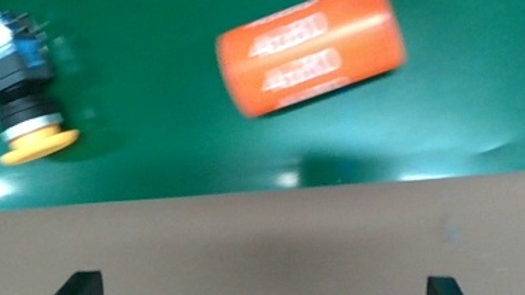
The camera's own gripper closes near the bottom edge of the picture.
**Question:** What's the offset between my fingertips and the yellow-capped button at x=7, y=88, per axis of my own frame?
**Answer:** 13.9 cm to the left, 4.7 cm up and 11.9 cm forward

